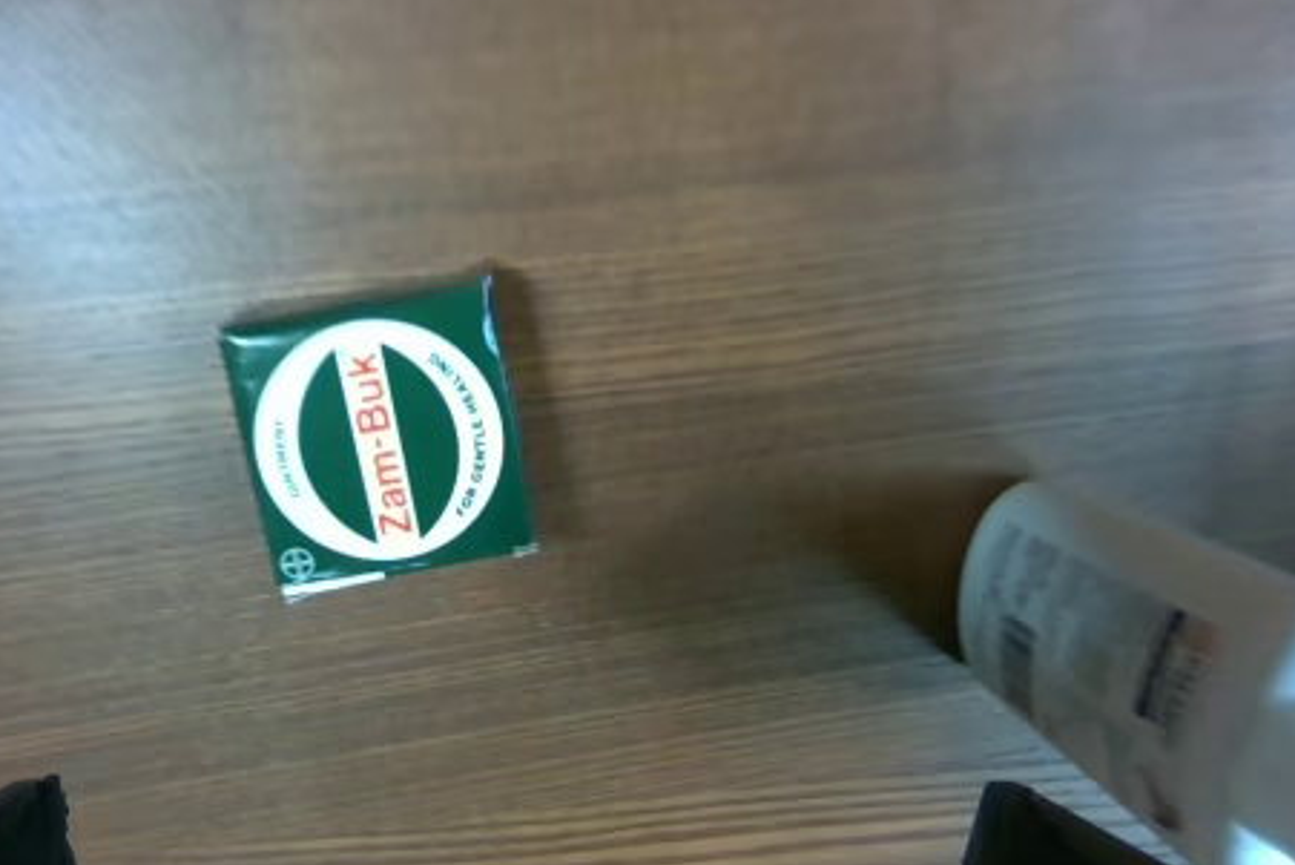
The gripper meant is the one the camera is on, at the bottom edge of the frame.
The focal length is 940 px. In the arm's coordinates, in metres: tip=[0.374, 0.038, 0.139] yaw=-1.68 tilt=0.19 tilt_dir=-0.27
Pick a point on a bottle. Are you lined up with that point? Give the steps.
Bottle: pixel (1201, 676)
Going straight down, the gripper lands at: (506, 496)
Error right in the picture ~ 0.129 m
Error up in the picture ~ -0.019 m
Picture right, in the arm's axes = (cos(yaw), sin(yaw)) = (cos(-1.68), sin(-1.68)) = (-0.109, -0.994)
Picture up, in the arm's axes = (-sin(yaw), cos(yaw)) = (0.994, -0.109)
Move = error right * picture right + error up * picture up = 0.129 * (-0.109, -0.994) + (-0.019) * (0.994, -0.109) = (-0.033, -0.126) m
New position = tip + move = (0.374, 0.038) + (-0.033, -0.126) = (0.341, -0.088) m
Length of the move = sqrt((-0.033)**2 + (-0.126)**2) = 0.130 m
Lined up (within 0.02 m)? 0.130 >= 0.02, so no
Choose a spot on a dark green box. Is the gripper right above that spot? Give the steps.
Dark green box: pixel (366, 377)
Going straight down, the gripper lands at: (506, 496)
Error right in the picture ~ -0.031 m
Error up in the picture ~ 0.028 m
Picture right, in the arm's axes = (cos(yaw), sin(yaw)) = (cos(-1.68), sin(-1.68)) = (-0.109, -0.994)
Picture up, in the arm's axes = (-sin(yaw), cos(yaw)) = (0.994, -0.109)
Move = error right * picture right + error up * picture up = -0.031 * (-0.109, -0.994) + 0.028 * (0.994, -0.109) = (0.031, 0.028) m
New position = tip + move = (0.374, 0.038) + (0.031, 0.028) = (0.405, 0.066) m
Length of the move = sqrt(0.031**2 + 0.028**2) = 0.042 m
Lined up (within 0.02 m)? 0.042 >= 0.02, so no
